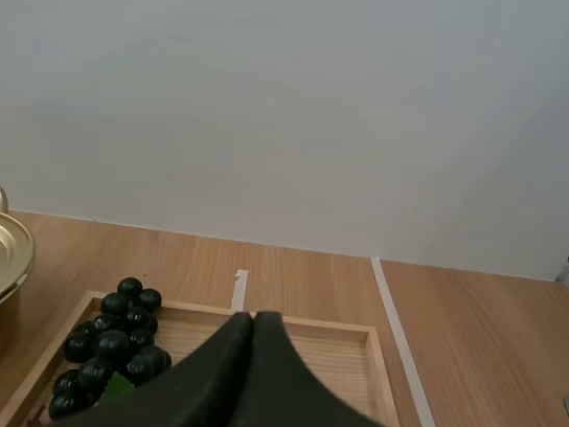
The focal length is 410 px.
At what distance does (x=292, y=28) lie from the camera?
396mm

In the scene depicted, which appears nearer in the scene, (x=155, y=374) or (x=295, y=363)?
(x=295, y=363)

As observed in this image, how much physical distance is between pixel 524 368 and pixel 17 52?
0.59m

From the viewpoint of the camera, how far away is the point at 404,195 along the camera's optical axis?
0.48 meters

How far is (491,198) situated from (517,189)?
0.104 ft

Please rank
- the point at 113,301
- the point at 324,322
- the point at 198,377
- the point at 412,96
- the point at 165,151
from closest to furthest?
the point at 198,377
the point at 113,301
the point at 324,322
the point at 412,96
the point at 165,151

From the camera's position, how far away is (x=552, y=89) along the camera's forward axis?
418mm

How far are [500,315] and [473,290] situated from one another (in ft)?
0.15

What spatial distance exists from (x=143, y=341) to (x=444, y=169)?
0.36 metres

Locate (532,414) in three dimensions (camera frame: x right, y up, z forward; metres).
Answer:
(0.216, -0.175, 0.337)

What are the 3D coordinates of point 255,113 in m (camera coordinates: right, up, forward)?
(-0.030, 0.107, 0.438)

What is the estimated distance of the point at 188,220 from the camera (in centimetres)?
50.3

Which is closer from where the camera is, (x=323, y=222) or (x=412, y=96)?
(x=412, y=96)

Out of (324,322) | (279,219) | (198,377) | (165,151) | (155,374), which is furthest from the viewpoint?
(279,219)

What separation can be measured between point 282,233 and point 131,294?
0.21m

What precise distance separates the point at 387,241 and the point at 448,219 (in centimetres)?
7.9

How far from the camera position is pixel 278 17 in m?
0.39

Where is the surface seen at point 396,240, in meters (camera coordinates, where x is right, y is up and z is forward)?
(0.144, -0.034, 0.511)

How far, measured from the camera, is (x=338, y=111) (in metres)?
0.43

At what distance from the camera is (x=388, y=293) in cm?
46.2

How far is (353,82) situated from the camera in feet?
1.38

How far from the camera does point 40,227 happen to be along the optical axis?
1.559 ft

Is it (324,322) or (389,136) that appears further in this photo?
(389,136)
